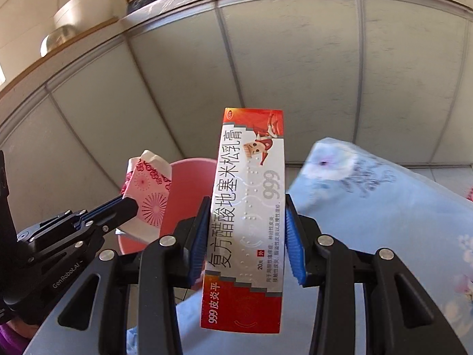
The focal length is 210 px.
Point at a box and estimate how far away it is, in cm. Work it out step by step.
Location: (246, 237)
Edges: (210, 217), (284, 223)
Span in the image = √((284 − 210)² + (223 − 217)²) = 74 px
Actual span ≈ 3.8 cm
Distance from the camera = focal length × actual span ÷ span in the image = 210 × 3.8 ÷ 74 = 10.8 cm
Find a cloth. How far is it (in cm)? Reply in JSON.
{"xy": [363, 199], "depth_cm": 24.5}
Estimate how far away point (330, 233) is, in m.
0.229
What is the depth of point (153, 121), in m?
0.815
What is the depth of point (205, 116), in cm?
80.6
